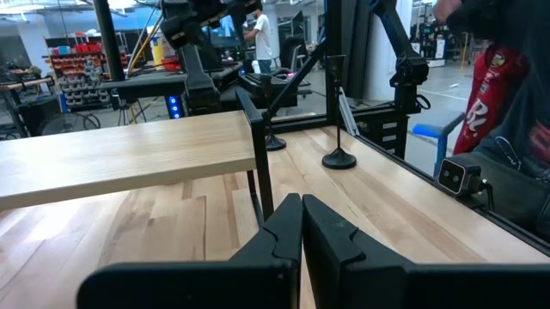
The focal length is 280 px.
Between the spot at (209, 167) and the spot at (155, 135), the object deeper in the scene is the spot at (155, 135).
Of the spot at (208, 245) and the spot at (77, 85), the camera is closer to the spot at (208, 245).
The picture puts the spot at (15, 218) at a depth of 43 cm.
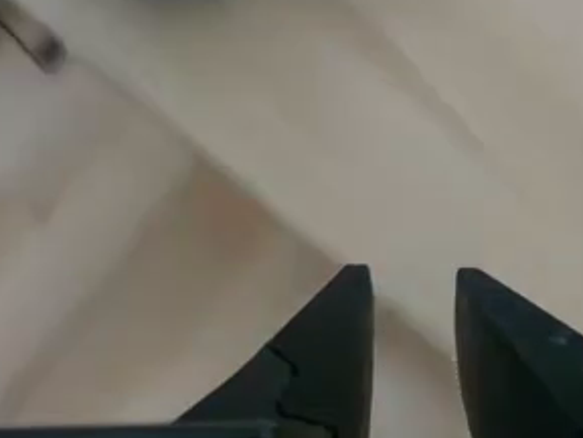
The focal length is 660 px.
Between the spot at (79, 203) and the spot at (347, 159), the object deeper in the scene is the spot at (79, 203).
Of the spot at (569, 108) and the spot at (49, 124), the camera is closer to the spot at (569, 108).
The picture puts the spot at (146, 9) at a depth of 18 cm.
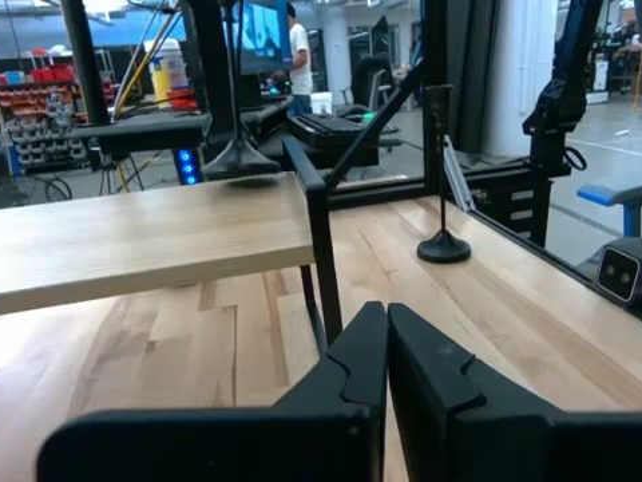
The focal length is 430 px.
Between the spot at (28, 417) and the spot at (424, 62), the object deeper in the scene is the spot at (424, 62).
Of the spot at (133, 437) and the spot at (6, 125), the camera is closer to the spot at (133, 437).
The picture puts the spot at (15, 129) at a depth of 315 cm.
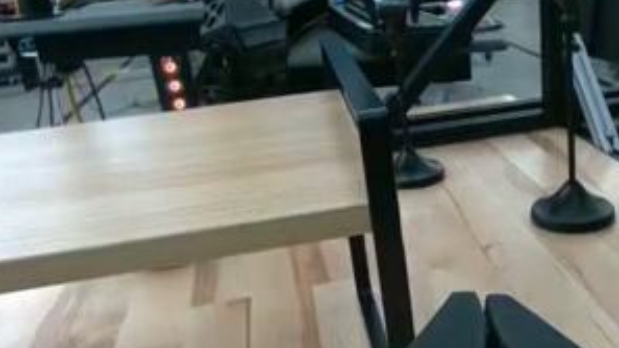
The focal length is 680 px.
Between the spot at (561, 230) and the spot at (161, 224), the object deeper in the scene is the spot at (561, 230).
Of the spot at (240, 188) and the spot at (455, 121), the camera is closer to the spot at (240, 188).
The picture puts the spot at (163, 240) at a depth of 23 cm.
